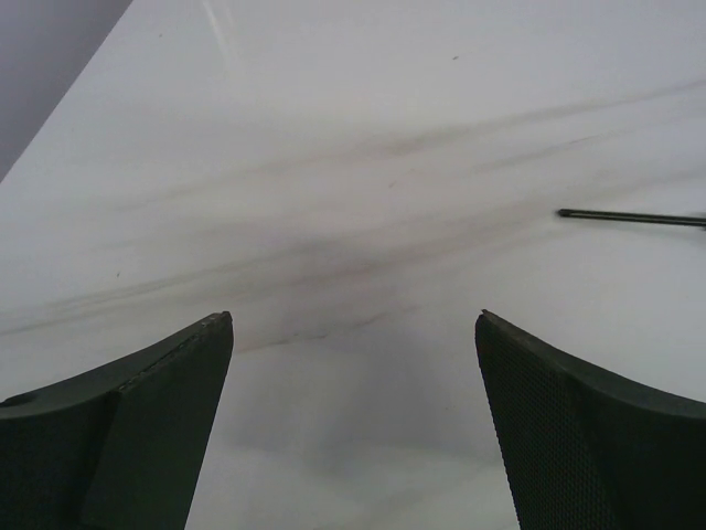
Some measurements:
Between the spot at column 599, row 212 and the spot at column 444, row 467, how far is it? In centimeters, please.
14.6 centimeters
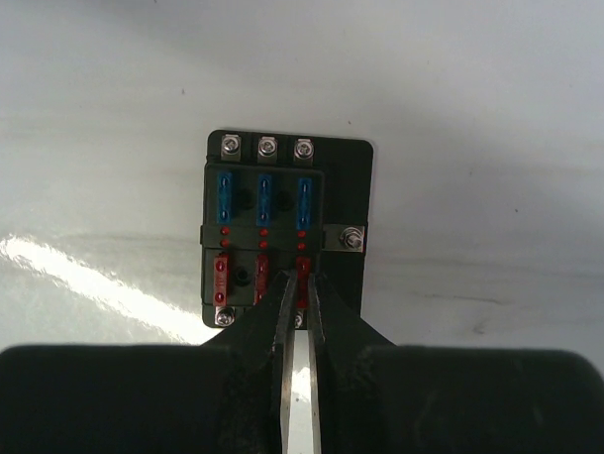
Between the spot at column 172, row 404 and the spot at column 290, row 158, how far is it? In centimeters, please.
13.8 centimeters
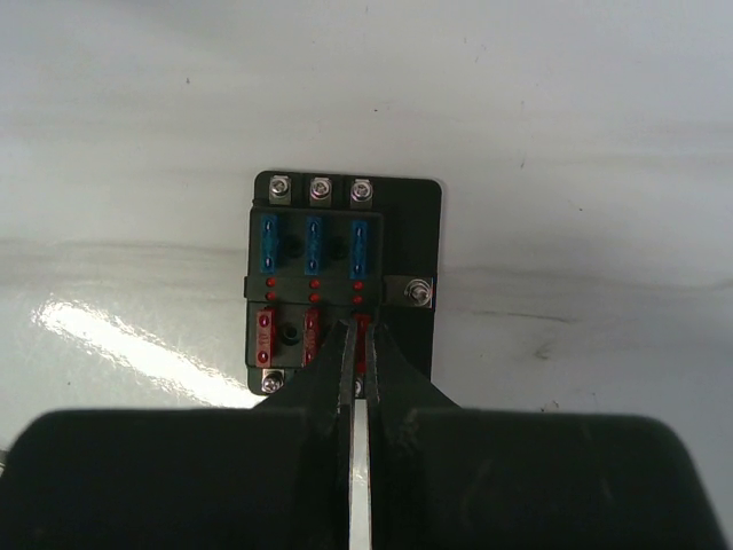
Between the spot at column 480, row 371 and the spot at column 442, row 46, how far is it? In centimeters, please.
12.7 centimeters
